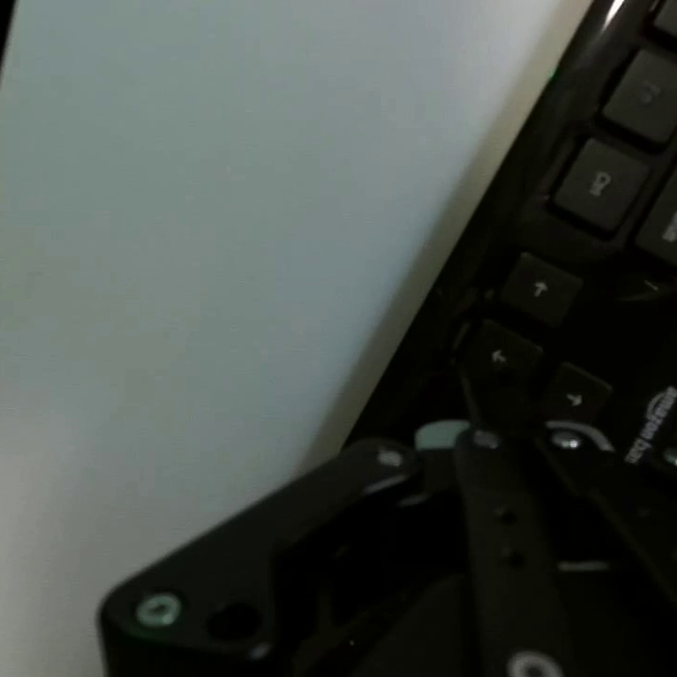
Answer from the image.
As far as I can tell, the arrow keys are 17.0 centimeters from the camera.
The estimated width of one of the arrow keys is 1.7 centimeters.
